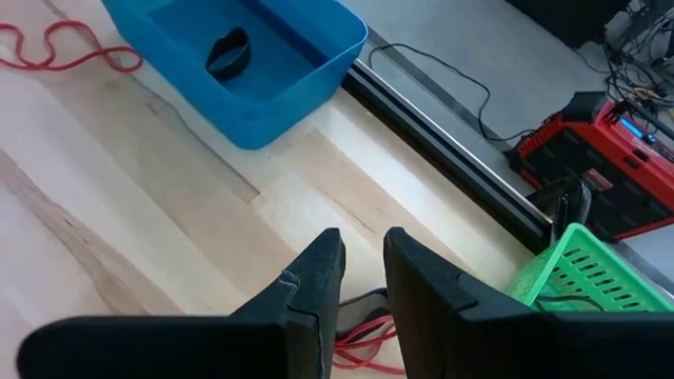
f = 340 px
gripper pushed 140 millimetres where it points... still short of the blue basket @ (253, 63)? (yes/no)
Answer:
yes
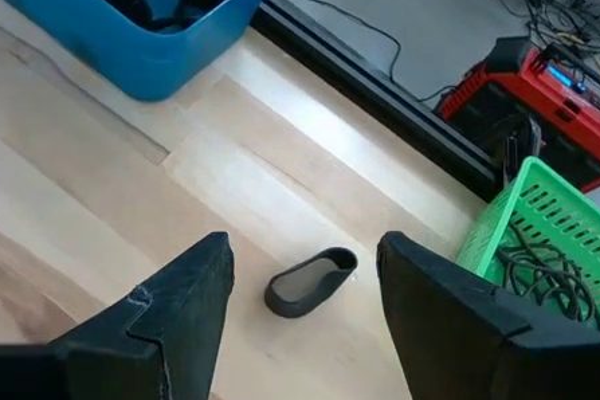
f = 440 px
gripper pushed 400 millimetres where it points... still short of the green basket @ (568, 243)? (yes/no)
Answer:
no
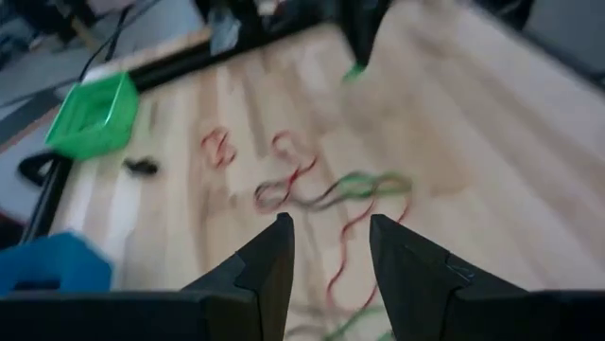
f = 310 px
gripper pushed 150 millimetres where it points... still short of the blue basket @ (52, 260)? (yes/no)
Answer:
yes
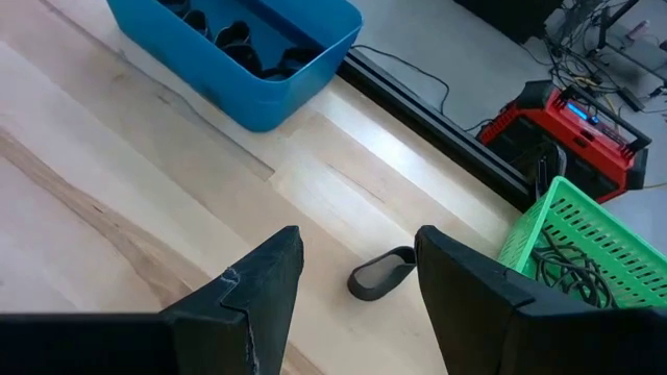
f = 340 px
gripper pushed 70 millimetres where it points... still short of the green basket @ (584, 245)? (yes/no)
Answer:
yes
